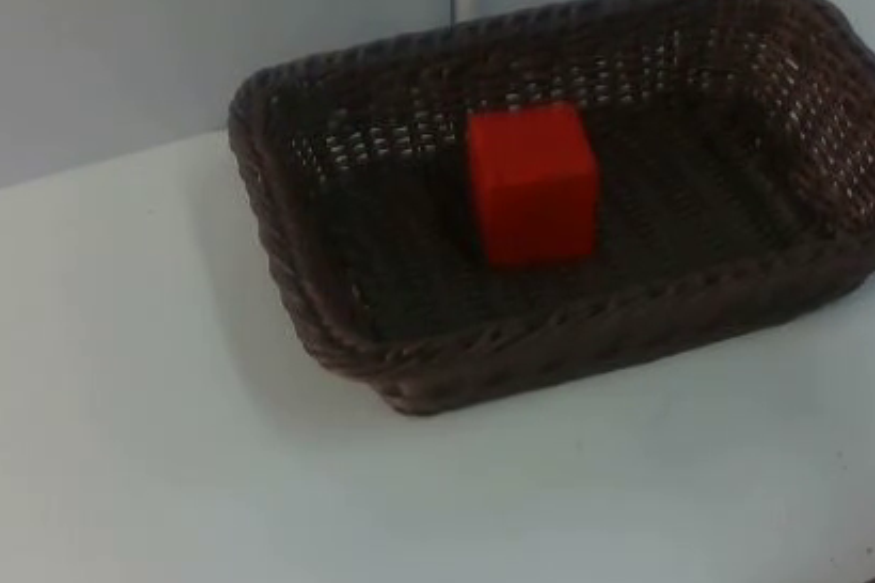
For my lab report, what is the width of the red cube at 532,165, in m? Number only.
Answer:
0.053
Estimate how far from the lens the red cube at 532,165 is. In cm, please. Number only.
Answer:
56.5
